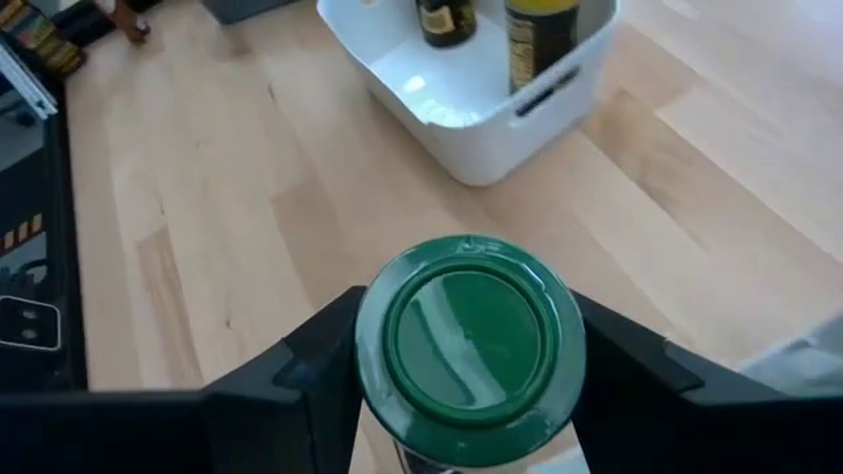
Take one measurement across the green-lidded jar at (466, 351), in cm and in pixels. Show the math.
Actual size ~ 4.2 cm
Edges: (356, 351), (585, 351)
Size in the image = 585 - 356 = 229 px
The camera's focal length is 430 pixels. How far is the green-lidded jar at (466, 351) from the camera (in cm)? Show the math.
Depth = focal length * actual size / size in the image = 430 * 4.2 / 229 = 7.9 cm
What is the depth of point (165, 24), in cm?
54.4
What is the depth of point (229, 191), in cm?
38.1
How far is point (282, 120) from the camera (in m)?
0.403
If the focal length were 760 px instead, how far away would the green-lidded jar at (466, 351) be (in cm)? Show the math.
Depth = focal length * actual size / size in the image = 760 * 4.2 / 229 = 13.9 cm
